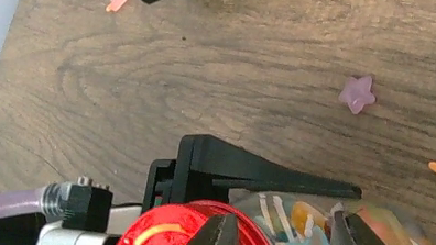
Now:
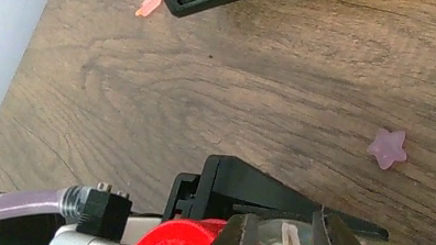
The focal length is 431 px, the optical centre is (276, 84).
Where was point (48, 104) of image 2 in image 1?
[27, 111]
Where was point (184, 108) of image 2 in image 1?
[163, 91]
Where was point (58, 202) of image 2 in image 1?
moved
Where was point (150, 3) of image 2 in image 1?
out of view
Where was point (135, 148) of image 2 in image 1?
[119, 137]
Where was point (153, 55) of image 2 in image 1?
[127, 46]
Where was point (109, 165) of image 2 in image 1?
[94, 158]
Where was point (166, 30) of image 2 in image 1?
[138, 20]
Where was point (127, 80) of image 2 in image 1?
[104, 74]
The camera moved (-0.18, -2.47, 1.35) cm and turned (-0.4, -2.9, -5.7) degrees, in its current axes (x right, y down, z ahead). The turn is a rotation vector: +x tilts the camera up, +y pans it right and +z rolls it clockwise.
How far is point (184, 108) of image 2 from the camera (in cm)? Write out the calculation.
Same point in image 1: (163, 91)
Lens distortion: small
Corrected for the turn = (163, 91) rotated by (0.4, 2.9, 5.7) degrees = (186, 78)
Parallax in y = 78 - 108 = -30 px
Pixels from centre = 78 - 84 = -6 px
Depth = (focal length * move down - pixels from centre * move ahead) / parallax = (431 * (-2.47) - (-6) * 1.35) / (-30) = (-1064.57 - (-8.1)) / (-30) = -1056.47 / (-30) = 35.2 cm
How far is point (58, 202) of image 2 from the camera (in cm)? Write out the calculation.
Same point in image 1: it moved, so can't triangulate
Depth ≈ 15.5 cm
